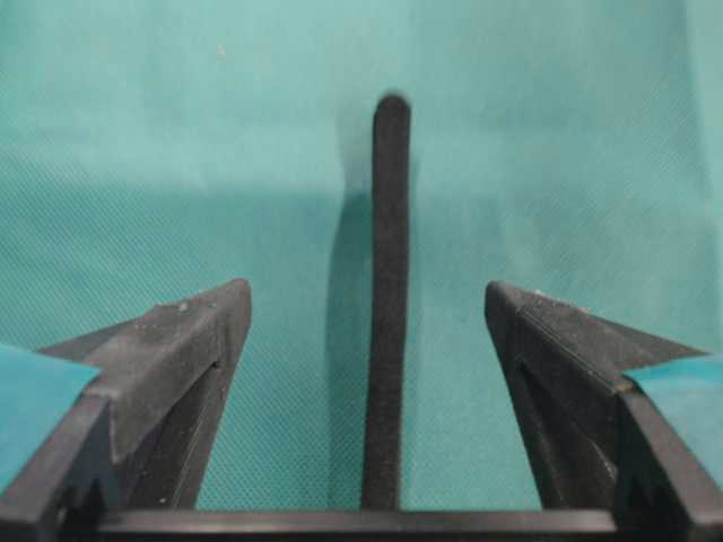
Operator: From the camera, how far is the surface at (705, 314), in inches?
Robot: The range from the camera to the surface at (705, 314) is 8.9 in.
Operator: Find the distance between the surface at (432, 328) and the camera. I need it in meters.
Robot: The camera is separated from the surface at (432, 328) by 0.224 m.
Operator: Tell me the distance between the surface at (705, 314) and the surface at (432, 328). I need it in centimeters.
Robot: Going straight from the surface at (705, 314) to the surface at (432, 328) covers 8.6 cm.
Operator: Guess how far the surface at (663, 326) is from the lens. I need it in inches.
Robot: The distance between the lens and the surface at (663, 326) is 8.8 in.
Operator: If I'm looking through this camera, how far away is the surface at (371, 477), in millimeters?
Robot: The distance from the camera to the surface at (371, 477) is 200 mm.
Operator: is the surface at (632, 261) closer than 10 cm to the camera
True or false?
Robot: False.
